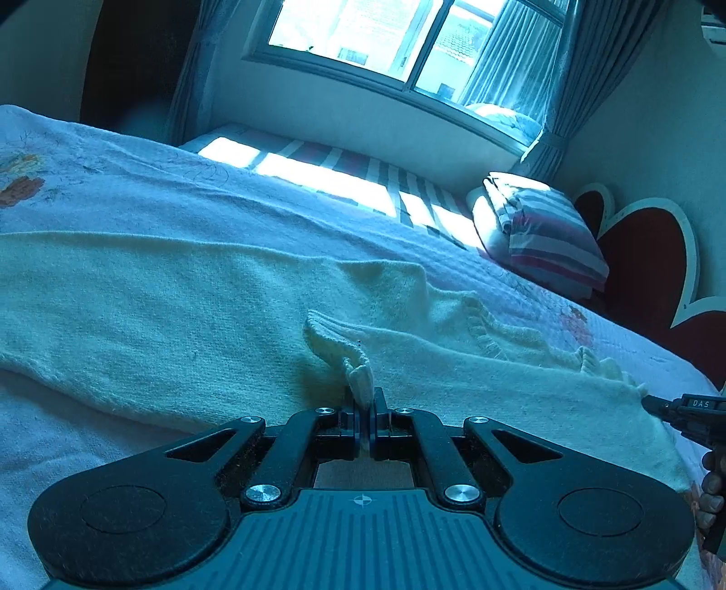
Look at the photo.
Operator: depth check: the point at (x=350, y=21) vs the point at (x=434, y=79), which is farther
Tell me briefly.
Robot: The more distant is the point at (x=434, y=79).
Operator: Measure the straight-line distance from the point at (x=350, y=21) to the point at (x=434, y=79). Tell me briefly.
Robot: It comes to 0.93 m.
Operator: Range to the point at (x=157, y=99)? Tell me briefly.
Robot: 1.35 m or so.
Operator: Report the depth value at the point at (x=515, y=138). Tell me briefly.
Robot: Roughly 1.54 m from the viewpoint.
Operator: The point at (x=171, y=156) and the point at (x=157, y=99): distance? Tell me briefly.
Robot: That's roughly 1.76 m.
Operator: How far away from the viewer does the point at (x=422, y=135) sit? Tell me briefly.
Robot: Looks like 1.56 m.
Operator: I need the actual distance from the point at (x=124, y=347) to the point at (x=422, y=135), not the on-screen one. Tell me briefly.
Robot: I'd say 1.75 m.
